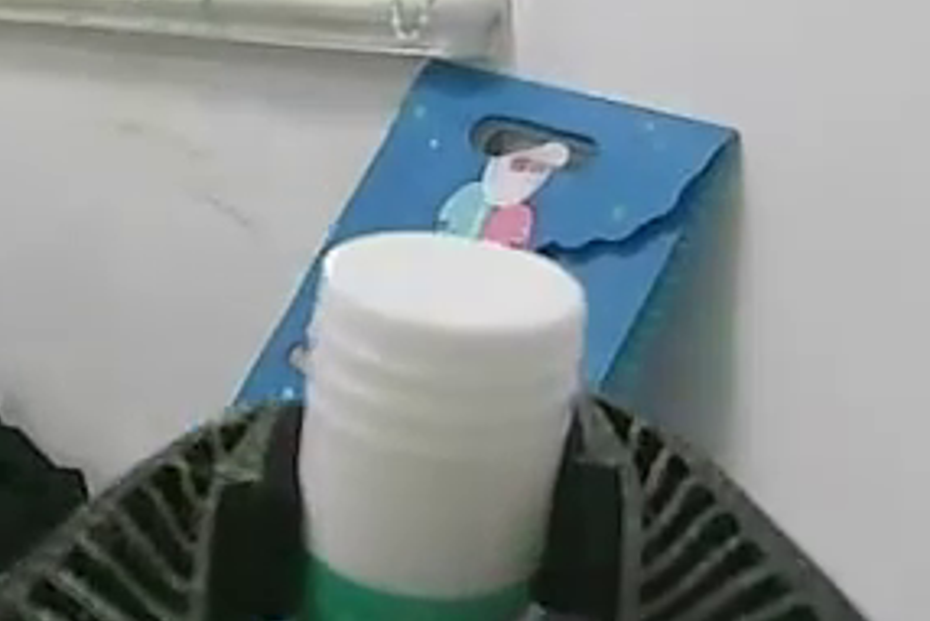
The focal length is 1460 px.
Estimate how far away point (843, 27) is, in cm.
53.2
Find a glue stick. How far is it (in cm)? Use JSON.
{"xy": [443, 339], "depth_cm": 11.5}
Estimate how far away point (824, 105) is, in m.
0.54
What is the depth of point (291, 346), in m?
0.64
